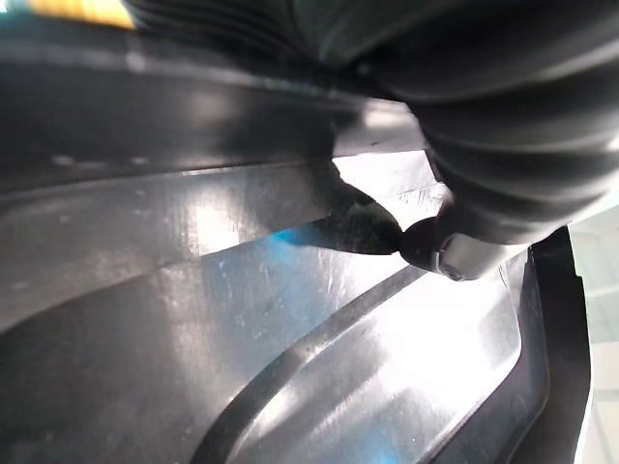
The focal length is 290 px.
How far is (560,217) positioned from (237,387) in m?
0.10

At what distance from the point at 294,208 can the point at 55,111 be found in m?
0.06

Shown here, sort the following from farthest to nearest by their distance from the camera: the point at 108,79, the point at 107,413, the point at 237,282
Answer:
the point at 237,282, the point at 107,413, the point at 108,79

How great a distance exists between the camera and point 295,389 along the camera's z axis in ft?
0.33

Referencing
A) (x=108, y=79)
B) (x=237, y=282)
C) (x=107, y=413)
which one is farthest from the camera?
(x=237, y=282)

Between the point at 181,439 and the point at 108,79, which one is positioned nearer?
the point at 108,79

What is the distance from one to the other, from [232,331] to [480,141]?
0.08 meters

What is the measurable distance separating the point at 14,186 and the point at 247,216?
0.05 meters

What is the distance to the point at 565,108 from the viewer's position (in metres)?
0.05

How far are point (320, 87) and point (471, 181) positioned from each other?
46 mm

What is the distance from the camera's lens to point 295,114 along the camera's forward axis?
0.07m

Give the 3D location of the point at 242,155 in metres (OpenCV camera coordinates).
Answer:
(-0.020, -0.023, 0.077)

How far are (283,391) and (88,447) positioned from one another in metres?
0.05

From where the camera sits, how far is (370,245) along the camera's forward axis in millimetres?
113

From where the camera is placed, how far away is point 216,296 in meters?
0.09

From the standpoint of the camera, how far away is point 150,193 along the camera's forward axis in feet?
0.20

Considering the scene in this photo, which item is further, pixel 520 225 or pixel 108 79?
pixel 520 225

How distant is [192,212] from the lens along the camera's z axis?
7.1 cm

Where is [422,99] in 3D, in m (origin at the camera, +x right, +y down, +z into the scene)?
(0.024, -0.034, 0.069)

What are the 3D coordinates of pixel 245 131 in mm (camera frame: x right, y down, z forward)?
(-17, -25, 66)

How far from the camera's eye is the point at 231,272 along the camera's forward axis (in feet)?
0.29

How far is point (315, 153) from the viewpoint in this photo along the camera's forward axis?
95mm

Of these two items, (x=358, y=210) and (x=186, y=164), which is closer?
(x=186, y=164)
